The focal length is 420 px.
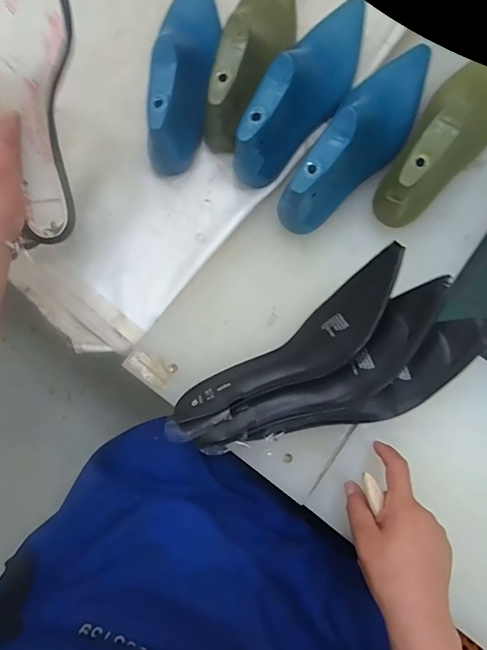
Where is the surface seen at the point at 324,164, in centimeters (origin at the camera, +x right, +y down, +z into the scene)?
(8.5, -16.7, 43.8)

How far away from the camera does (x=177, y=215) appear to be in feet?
1.68

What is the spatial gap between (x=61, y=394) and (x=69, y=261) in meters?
0.95

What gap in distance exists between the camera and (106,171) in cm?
53.1

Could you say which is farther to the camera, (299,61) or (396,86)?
(396,86)

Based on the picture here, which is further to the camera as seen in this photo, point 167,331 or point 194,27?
point 194,27

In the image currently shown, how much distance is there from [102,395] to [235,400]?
3.396 feet

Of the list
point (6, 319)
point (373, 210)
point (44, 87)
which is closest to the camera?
point (44, 87)

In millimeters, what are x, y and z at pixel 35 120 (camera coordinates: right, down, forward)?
(-191, -188, 388)

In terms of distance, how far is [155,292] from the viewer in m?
0.49

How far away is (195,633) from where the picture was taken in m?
0.32

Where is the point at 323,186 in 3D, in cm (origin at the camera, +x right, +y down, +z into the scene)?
(8.5, -14.7, 44.8)

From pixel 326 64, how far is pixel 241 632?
586 millimetres

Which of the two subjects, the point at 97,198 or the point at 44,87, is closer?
the point at 44,87

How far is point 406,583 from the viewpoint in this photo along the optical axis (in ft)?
1.09

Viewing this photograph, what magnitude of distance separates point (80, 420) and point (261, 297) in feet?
3.40

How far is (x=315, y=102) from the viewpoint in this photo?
504 mm

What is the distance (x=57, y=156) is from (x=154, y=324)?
19.5 cm

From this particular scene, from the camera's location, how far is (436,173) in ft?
1.52

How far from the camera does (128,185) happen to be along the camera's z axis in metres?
0.52

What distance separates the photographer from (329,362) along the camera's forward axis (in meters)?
0.42

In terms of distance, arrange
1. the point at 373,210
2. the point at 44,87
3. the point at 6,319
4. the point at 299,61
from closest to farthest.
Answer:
the point at 44,87 < the point at 299,61 < the point at 373,210 < the point at 6,319

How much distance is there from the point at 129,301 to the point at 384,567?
36.0cm
